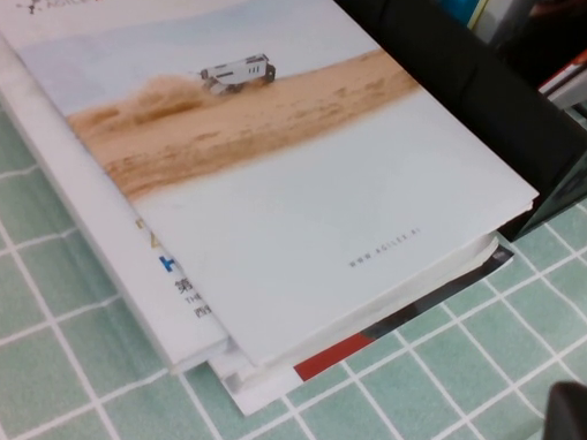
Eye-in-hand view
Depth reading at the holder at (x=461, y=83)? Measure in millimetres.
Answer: Roughly 454 mm.
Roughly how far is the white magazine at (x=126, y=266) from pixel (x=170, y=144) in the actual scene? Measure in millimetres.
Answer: Around 84 mm, point to point.
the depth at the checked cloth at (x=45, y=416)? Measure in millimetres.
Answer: Estimated at 313 mm.
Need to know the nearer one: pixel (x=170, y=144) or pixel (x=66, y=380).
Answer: Pixel (x=66, y=380) is closer to the camera.
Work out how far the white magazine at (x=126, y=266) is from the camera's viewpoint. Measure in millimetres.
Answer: 321 mm, roughly.
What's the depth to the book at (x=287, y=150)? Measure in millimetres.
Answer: About 395 mm from the camera.
